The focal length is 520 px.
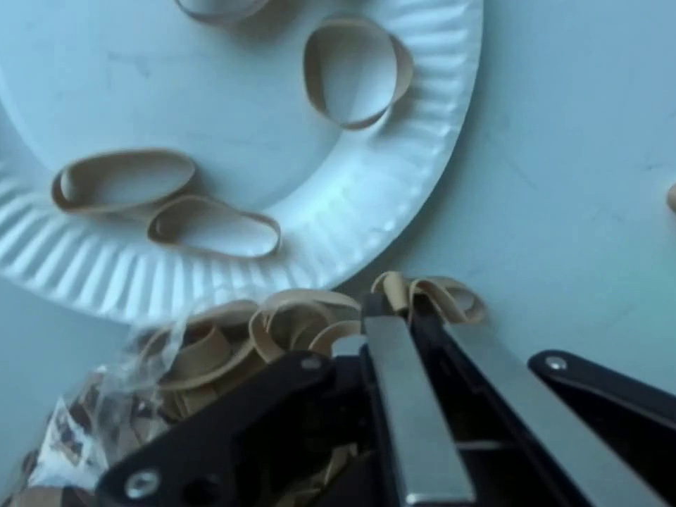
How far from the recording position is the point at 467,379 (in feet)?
0.391

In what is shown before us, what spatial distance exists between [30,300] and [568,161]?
25.0cm

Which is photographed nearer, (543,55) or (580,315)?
(543,55)

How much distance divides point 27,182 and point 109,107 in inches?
1.78

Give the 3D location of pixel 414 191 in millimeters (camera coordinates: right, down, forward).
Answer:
(32, -26, 222)

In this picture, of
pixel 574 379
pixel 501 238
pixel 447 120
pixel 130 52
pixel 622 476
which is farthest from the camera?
pixel 501 238

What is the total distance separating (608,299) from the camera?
0.904ft

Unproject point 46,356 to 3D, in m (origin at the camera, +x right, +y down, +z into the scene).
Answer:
(-0.134, 0.048, 0.229)

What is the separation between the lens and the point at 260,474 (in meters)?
0.094

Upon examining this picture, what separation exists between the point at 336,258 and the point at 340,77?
7.5 cm

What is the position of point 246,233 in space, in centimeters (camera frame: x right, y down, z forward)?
(-4.0, -0.9, 22.2)

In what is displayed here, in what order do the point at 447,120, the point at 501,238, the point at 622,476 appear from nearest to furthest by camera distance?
1. the point at 622,476
2. the point at 447,120
3. the point at 501,238

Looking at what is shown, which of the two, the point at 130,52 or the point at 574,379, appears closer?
the point at 574,379

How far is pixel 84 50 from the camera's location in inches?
7.47

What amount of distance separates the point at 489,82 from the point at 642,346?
17.1cm

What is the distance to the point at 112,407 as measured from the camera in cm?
20.0

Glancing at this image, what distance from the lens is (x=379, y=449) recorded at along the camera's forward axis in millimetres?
93

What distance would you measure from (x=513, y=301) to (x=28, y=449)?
0.824ft

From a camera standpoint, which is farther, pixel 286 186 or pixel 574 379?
pixel 286 186

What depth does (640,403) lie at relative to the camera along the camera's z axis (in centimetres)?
11.0

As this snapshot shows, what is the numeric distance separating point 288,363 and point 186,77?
13.5 centimetres

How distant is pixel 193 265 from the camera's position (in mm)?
220

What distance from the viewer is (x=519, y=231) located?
0.253 meters
